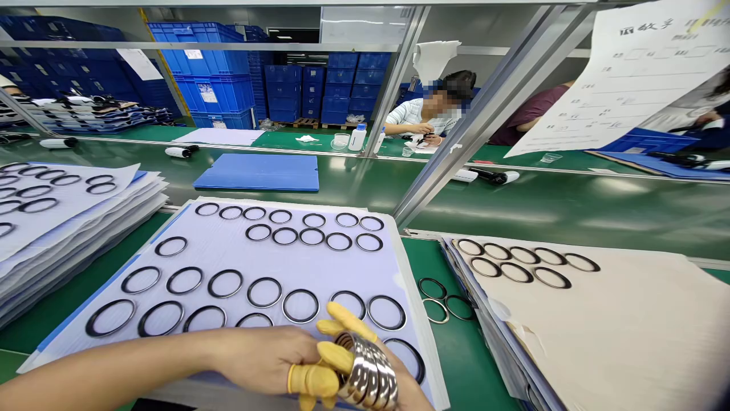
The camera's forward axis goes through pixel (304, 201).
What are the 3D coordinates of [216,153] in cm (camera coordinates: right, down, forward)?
(-51.3, -37.2, 104.7)

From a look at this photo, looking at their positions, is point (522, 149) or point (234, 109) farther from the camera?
point (234, 109)

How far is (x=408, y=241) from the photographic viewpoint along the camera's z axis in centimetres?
50.3

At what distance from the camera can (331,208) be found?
0.459m

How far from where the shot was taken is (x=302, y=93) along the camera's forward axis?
12.703 ft

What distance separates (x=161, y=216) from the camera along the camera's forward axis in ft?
1.934

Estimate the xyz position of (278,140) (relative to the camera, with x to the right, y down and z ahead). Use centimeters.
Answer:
(-17.4, -53.7, 120.1)

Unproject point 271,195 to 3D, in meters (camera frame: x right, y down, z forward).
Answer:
(-0.318, -0.079, 1.713)

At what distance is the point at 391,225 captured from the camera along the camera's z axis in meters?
0.425

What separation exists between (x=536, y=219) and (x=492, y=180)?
11.83 inches

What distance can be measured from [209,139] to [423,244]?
4.535ft

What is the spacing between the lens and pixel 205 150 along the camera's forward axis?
105.2 cm

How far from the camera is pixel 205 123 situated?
1.502 meters

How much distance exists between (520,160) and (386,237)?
57.28 inches

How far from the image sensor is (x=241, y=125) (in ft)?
4.852

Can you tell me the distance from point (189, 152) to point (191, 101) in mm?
767

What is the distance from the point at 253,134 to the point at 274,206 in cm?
109.1

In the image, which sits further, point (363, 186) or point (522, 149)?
point (363, 186)

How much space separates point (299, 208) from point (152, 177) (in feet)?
1.479

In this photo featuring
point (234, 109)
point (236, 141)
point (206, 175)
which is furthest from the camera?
point (234, 109)

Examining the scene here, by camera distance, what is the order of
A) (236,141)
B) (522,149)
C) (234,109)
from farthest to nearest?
1. (234,109)
2. (236,141)
3. (522,149)

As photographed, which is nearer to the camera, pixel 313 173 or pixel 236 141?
pixel 313 173

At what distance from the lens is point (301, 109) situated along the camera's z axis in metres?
4.043
